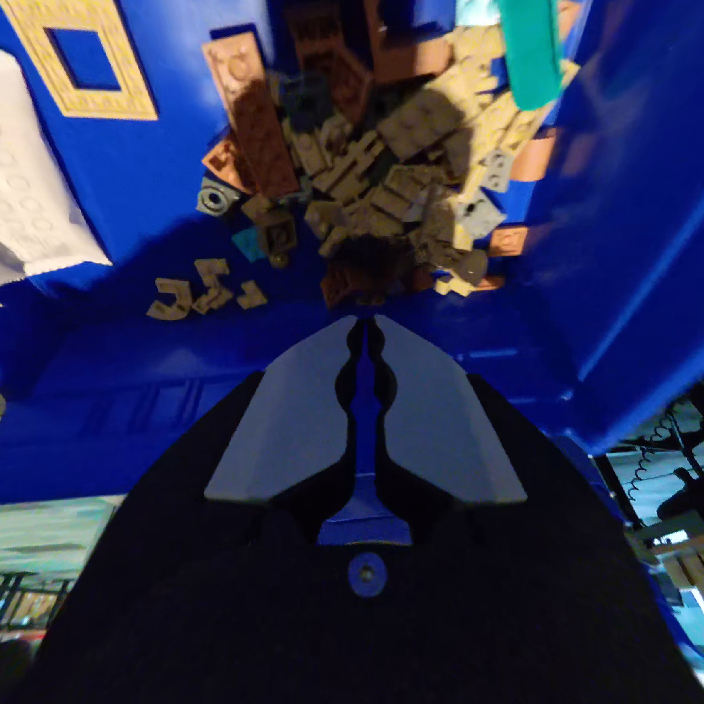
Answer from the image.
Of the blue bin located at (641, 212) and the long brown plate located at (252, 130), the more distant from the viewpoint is the long brown plate.
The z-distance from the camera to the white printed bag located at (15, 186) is 13.2 centimeters.
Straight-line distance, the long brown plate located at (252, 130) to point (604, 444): 18.6 centimeters.
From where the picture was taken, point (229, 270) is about 18.1 centimeters away.
